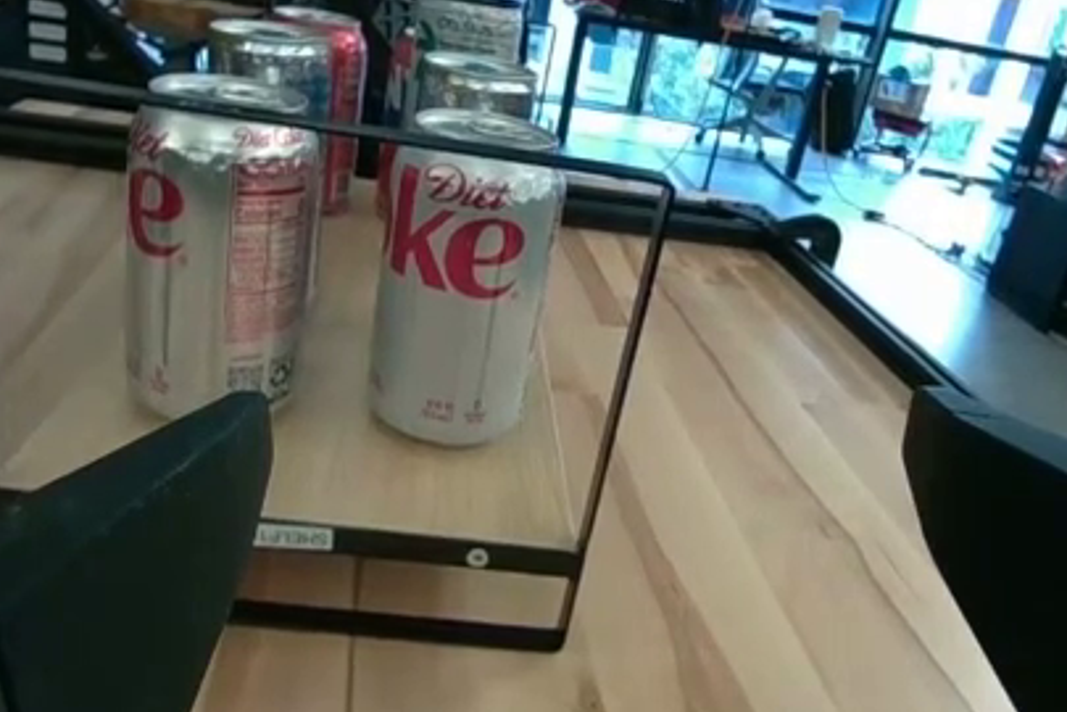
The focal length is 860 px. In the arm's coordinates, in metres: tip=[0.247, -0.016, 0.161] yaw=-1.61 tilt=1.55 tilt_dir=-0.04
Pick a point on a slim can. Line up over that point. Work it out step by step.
Slim can: pixel (478, 207)
Where the gripper would land: below the image
Offset right in the image ~ -0.022 m
Offset up in the image ~ 0.196 m
Image right, in the arm's axes = (cos(yaw), sin(yaw)) = (cos(-1.61), sin(-1.61)) = (-0.039, -0.999)
Image up, in the arm's axes = (-sin(yaw), cos(yaw)) = (0.999, -0.039)
Move = offset right * image right + offset up * image up = -0.022 * (-0.039, -0.999) + 0.196 * (0.999, -0.039) = (0.197, 0.014) m
Target = tip + move = (0.247, -0.016) + (0.197, 0.014) = (0.444, -0.002) m
Distance to move = sqrt(0.197**2 + 0.014**2) = 0.197 m
Lined up already (within 0.02 m)? 0.197 >= 0.02, so no
